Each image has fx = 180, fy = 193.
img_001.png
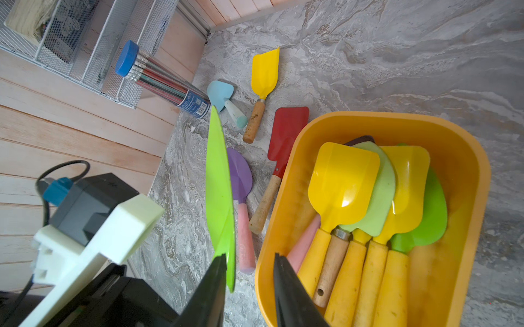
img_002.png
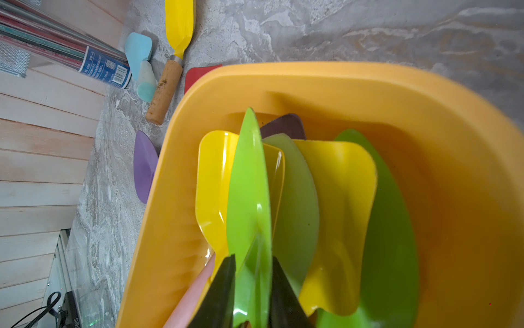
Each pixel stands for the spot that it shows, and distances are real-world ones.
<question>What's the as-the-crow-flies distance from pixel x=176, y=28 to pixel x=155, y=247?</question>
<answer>about 10.2 inches</answer>
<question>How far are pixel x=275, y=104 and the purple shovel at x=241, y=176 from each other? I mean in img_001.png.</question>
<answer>about 5.8 inches</answer>
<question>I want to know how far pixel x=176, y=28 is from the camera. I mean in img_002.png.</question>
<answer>about 9.9 inches</answer>
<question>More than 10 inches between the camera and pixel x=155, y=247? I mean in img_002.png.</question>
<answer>no</answer>
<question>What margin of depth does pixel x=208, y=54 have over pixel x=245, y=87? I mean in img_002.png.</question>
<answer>about 4.9 inches</answer>
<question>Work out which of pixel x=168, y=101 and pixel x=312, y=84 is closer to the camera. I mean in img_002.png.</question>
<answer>pixel x=312, y=84</answer>
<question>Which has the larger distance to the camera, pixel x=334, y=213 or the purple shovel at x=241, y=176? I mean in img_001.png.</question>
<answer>the purple shovel at x=241, y=176</answer>
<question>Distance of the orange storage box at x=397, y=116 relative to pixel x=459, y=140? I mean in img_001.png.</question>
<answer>about 1.9 inches</answer>
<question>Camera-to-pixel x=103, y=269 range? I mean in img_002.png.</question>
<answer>about 13.0 inches</answer>
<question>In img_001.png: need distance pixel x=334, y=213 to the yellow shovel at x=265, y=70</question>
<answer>about 11.5 inches</answer>
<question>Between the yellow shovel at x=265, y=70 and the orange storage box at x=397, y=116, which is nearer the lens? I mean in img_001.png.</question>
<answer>the orange storage box</answer>
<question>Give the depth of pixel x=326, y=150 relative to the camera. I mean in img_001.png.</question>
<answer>about 8.8 inches</answer>
